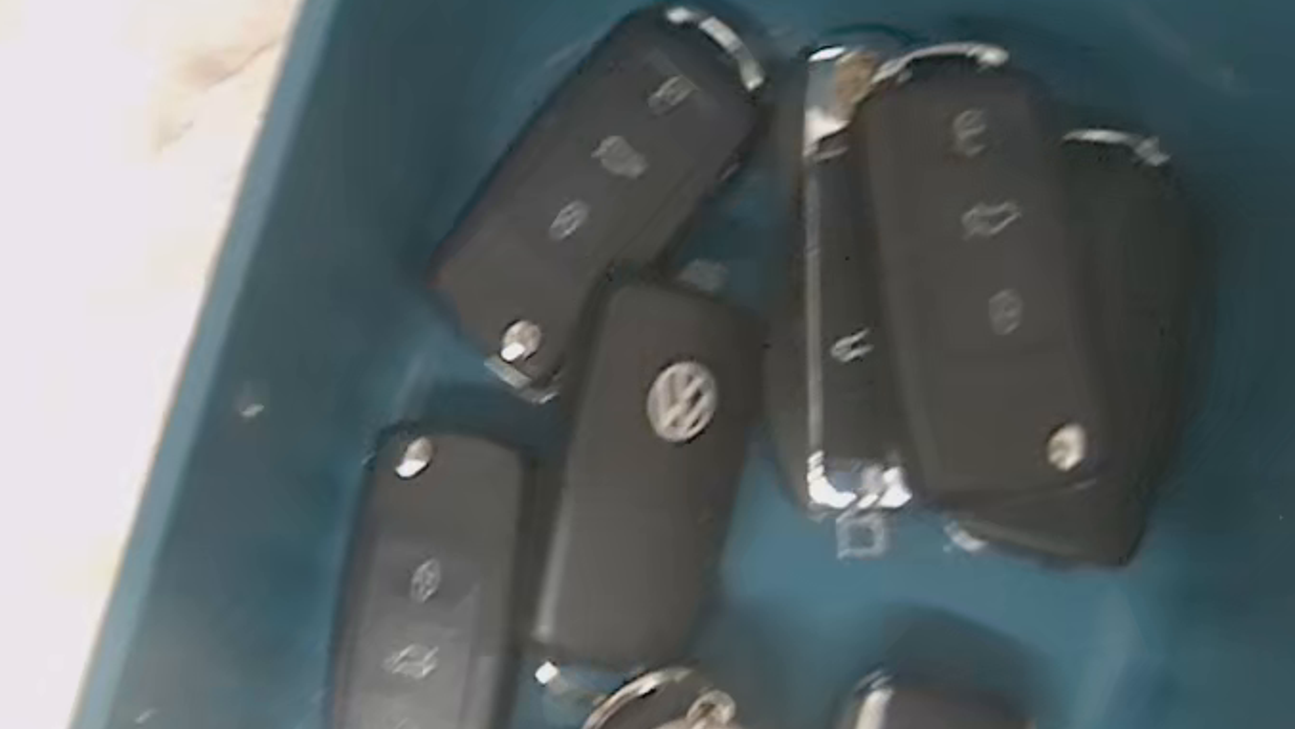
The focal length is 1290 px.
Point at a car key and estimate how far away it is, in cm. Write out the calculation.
Position in the image: (636, 136)
Opposite edges: (474, 339), (728, 26)
Size in pixels = √((728 − 474)² + (339 − 26)²) = 403 px
Physical size ≈ 7.1 cm
Distance from the camera = focal length × physical size / size in pixels = 1290 × 7.1 / 403 = 22.7 cm
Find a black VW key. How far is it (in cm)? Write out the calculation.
Position in the image: (444, 496)
Opposite edges: (341, 614), (511, 631)
Size in pixels = √((511 − 341)² + (631 − 614)²) = 171 px
Physical size ≈ 3.1 cm
Distance from the camera = focal length × physical size / size in pixels = 1290 × 3.1 / 171 = 23.4 cm
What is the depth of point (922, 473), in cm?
20.1
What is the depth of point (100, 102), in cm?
27.7
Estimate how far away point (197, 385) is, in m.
0.19
